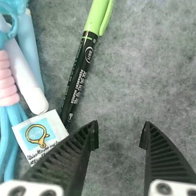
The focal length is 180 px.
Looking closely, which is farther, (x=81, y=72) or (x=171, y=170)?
(x=81, y=72)

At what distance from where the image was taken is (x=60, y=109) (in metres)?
0.14

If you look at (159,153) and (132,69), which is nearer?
(159,153)

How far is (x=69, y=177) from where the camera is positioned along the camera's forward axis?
8.2 cm

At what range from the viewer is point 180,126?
0.13 meters

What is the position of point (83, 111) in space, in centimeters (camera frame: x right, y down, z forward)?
(-1.1, 1.0, 13.4)

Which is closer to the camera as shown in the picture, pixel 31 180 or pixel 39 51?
pixel 31 180

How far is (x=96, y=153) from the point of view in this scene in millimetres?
132

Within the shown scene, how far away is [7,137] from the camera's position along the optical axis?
4.69 inches

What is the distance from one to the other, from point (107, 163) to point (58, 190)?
6.5cm

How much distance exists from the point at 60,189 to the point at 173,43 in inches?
4.92

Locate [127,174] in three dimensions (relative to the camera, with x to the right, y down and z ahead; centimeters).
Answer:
(2.1, 5.5, 13.1)

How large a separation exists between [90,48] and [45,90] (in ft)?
0.14

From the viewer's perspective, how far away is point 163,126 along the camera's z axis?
13.4 centimetres

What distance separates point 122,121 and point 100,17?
0.247 feet

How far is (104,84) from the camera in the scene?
0.14 meters

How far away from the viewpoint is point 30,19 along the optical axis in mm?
133
